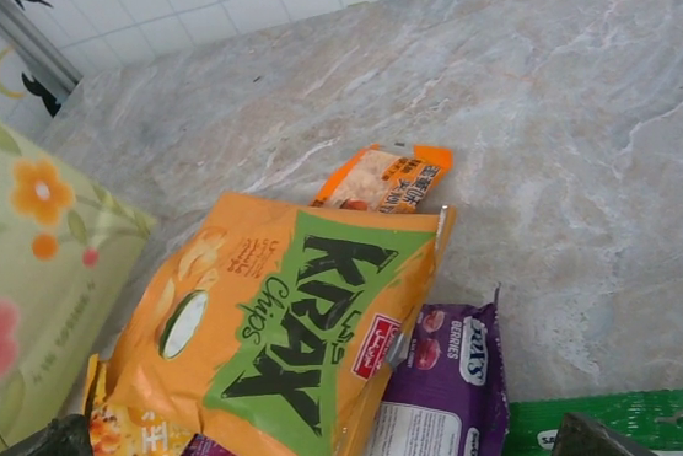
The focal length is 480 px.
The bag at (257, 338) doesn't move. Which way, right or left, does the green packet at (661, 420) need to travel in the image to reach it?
Left.

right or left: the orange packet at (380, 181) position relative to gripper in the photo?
Right.

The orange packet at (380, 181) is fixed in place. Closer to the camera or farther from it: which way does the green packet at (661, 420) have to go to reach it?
Farther.

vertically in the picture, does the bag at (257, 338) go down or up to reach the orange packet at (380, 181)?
Up.

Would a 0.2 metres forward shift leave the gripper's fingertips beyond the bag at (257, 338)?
Yes.

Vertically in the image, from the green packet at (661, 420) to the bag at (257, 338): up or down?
Up.

